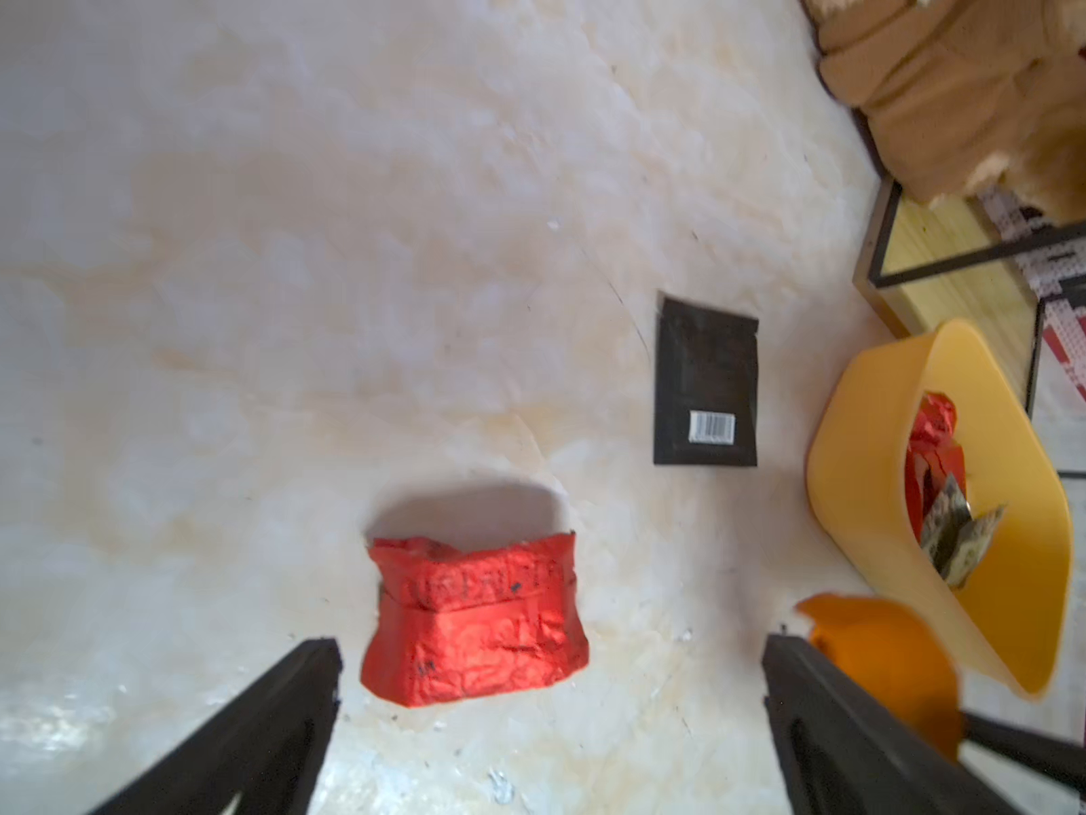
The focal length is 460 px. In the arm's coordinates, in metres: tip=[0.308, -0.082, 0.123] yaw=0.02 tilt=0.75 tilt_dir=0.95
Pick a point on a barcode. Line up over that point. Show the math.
Barcode: pixel (713, 428)
Going straight down, the gripper lands at: (436, 574)
Gap right in the picture ≈ 0.169 m
Gap up in the picture ≈ 0.056 m
Picture right, in the arm's axes = (cos(yaw), sin(yaw)) = (cos(0.02), sin(0.02)) = (1.000, 0.020)
Picture up, in the arm's axes = (-sin(yaw), cos(yaw)) = (-0.020, 1.000)
Move = gap right · picture right + gap up · picture up = 0.169 · (1.000, 0.020) + 0.056 · (-0.020, 1.000) = (0.168, 0.059) m
New position = tip + move = (0.308, -0.082) + (0.168, 0.059) = (0.476, -0.023) m
Distance to move = √(0.168² + 0.059²) = 0.178 m
Lined up before the move (within 0.02 m)? 0.178 ≥ 0.02, so no
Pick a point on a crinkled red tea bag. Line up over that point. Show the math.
Crinkled red tea bag: pixel (476, 620)
Going straight down, the gripper lands at: (436, 574)
Gap right in the picture ≈ 0.016 m
Gap up in the picture ≈ -0.017 m
Picture right, in the arm's axes = (cos(yaw), sin(yaw)) = (cos(0.02), sin(0.02)) = (1.000, 0.020)
Picture up, in the arm's axes = (-sin(yaw), cos(yaw)) = (-0.020, 1.000)
Move = gap right · picture right + gap up · picture up = 0.016 · (1.000, 0.020) + (-0.017) · (-0.020, 1.000) = (0.016, -0.017) m
New position = tip + move = (0.308, -0.082) + (0.016, -0.017) = (0.324, -0.099) m
Distance to move = √(0.016² + (-0.017)²) = 0.023 m
Lined up before the move (within 0.02 m)? 0.023 ≥ 0.02, so no
